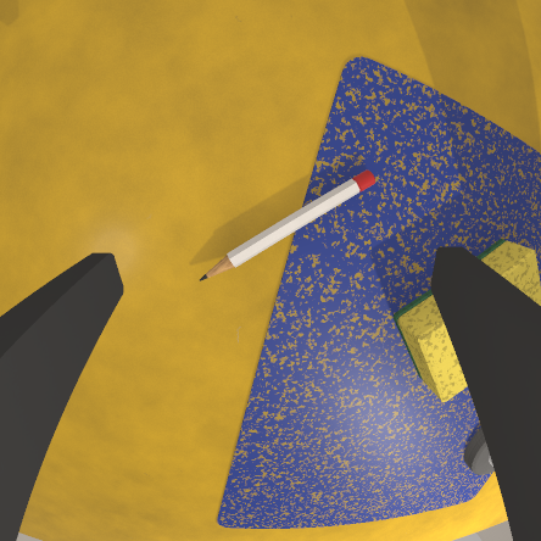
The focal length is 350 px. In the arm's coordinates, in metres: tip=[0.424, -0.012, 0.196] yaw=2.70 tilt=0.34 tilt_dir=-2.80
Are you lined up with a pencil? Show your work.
Pencil: pixel (293, 223)
Where the gripper would land: (245, 218)
Gap right in the image ~ 0.026 m
Gap up in the image ~ -0.003 m
Image right, in the arm's axes = (cos(yaw), sin(yaw)) = (cos(2.70), sin(2.70)) = (-0.904, 0.427)
Image up, in the arm's axes = (-sin(yaw), cos(yaw)) = (-0.427, -0.904)
Move = gap right * image right + gap up * image up = 0.026 * (-0.904, 0.427) + (-0.003) * (-0.427, -0.904) = (-0.022, 0.014) m
Goal = tip + move = (0.424, -0.012) + (-0.022, 0.014) = (0.402, 0.002) m
Length of the move = sqrt((-0.022)**2 + 0.014**2) = 0.026 m
Lined up (within 0.02 m)? 0.026 >= 0.02, so no
